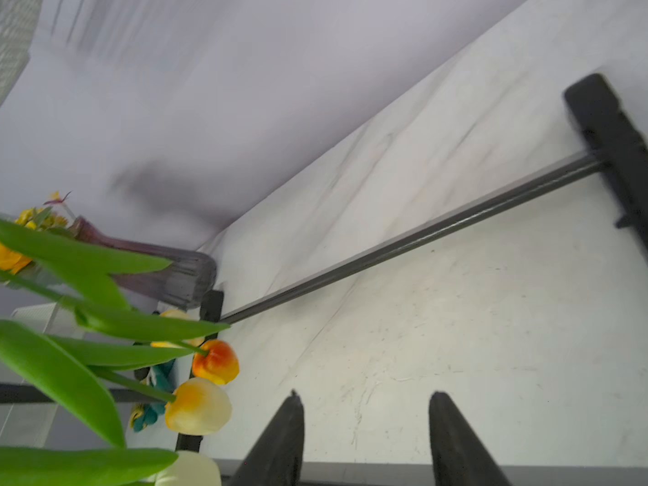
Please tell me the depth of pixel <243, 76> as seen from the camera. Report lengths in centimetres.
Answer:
The depth is 41.2 cm.
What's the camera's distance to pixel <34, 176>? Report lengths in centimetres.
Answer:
I'd estimate 60.0 cm.
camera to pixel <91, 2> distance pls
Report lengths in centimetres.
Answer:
Depth: 35.5 cm.
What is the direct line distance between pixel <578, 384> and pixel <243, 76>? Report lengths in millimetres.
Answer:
Close to 455 mm.
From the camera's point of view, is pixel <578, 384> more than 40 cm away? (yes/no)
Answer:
no
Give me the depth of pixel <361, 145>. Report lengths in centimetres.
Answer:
Its depth is about 41.8 cm.
